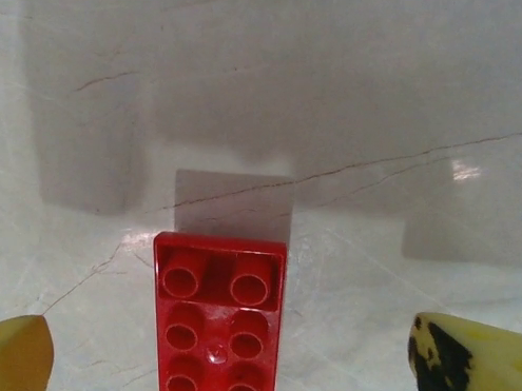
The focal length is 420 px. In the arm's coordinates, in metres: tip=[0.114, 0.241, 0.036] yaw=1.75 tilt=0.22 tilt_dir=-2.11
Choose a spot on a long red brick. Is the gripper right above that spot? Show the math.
Long red brick: pixel (219, 331)
Where the gripper would land: (235, 311)
Gap right in the picture ≈ -0.004 m
Gap up in the picture ≈ -0.008 m
Picture right, in the arm's axes = (cos(yaw), sin(yaw)) = (cos(1.75), sin(1.75)) = (-0.178, 0.984)
Picture up, in the arm's axes = (-sin(yaw), cos(yaw)) = (-0.984, -0.178)
Move = gap right * picture right + gap up * picture up = -0.004 * (-0.178, 0.984) + (-0.008) * (-0.984, -0.178) = (0.009, -0.003) m
Target = tip + move = (0.114, 0.241) + (0.009, -0.003) = (0.123, 0.238) m
Length of the move = sqrt(0.009^2 + (-0.003)^2) = 0.009 m
Lined up (within 0.02 m)? 0.009 < 0.02, so yes
